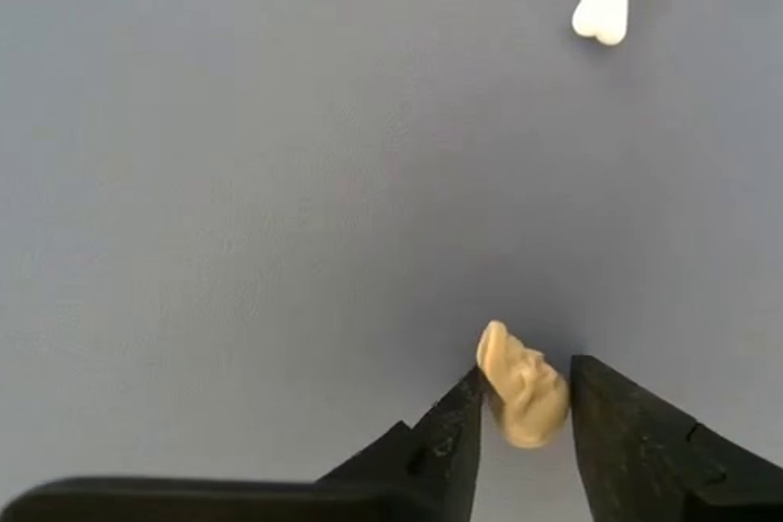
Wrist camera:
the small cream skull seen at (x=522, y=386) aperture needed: 0.5 inches.
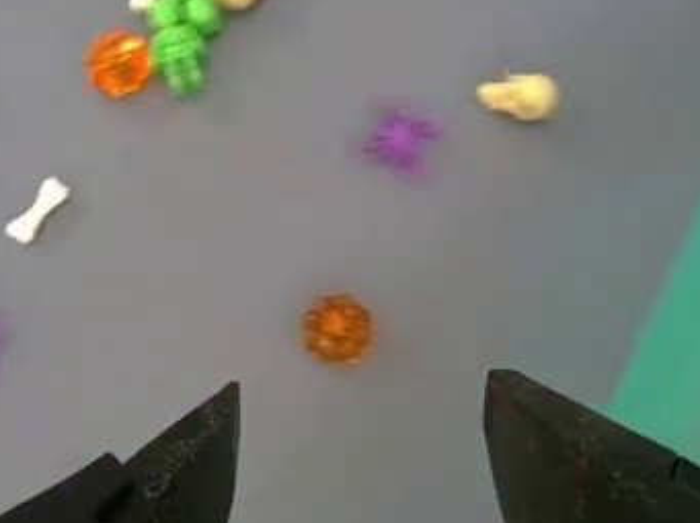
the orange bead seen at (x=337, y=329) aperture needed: 0.9 inches.
